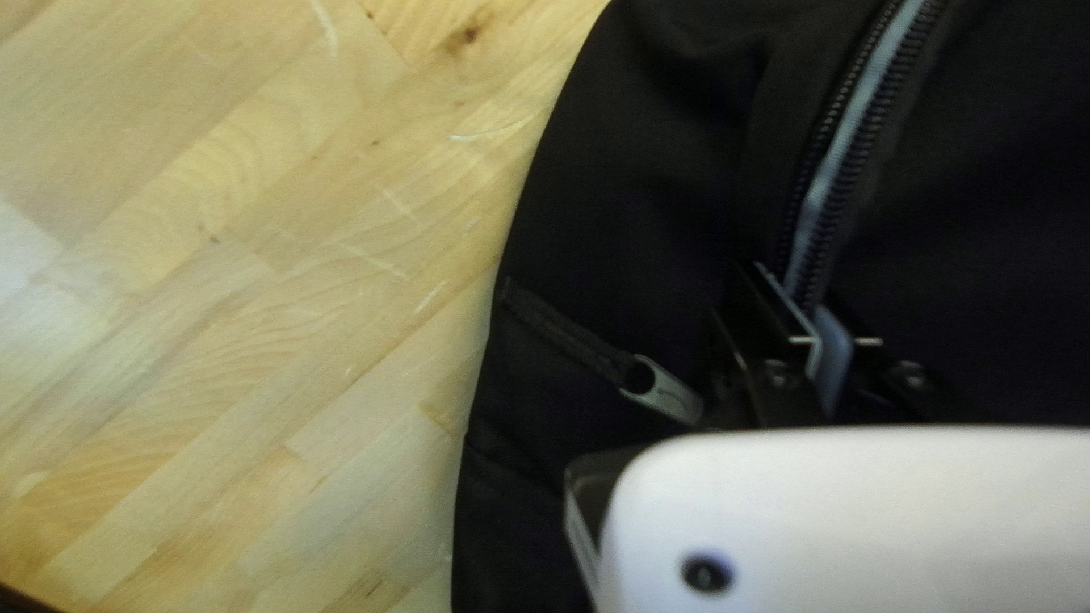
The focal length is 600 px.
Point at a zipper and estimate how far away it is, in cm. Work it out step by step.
Pixel: (838, 150)
Opposite edges: (814, 130), (870, 154)
Span in pixels = √((870 - 814)² + (154 - 130)²) = 61 px
Physical span ≈ 1.3 cm
Distance = focal length × physical span / span in pixels = 600 × 1.3 / 61 = 12.8 cm
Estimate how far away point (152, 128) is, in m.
0.22
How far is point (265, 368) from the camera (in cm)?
25.8
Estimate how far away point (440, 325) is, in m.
0.28
